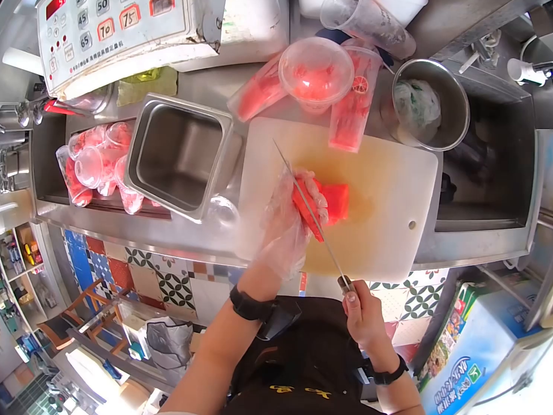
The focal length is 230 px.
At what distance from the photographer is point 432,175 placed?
1.272ft

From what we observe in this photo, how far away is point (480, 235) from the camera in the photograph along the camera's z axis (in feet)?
1.331

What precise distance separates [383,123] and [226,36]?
0.327 meters

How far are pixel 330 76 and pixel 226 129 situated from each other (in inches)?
5.88

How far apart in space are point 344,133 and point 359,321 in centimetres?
29.5

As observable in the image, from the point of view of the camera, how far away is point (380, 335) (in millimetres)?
293

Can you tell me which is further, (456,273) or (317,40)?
(456,273)

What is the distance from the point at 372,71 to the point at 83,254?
300.1cm

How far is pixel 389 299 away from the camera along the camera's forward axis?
1.398m

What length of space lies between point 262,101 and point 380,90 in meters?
0.229

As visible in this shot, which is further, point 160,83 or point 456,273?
point 456,273

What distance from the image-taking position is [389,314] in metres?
1.420

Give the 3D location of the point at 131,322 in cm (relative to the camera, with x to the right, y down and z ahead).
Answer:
(-126.4, 101.5, 151.5)

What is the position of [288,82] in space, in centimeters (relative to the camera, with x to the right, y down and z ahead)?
(1.2, -13.6, 22.4)

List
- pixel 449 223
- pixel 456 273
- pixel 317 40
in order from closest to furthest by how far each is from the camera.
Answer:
pixel 317 40, pixel 449 223, pixel 456 273

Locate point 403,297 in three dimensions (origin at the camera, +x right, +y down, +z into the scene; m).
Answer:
(0.900, 0.661, 1.378)

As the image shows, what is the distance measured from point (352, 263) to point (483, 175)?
578 mm

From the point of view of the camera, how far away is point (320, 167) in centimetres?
40.1

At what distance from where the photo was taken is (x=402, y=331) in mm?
1453

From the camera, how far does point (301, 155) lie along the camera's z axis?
1.301ft

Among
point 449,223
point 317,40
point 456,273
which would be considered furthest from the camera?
point 456,273

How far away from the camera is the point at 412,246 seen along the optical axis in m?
0.421
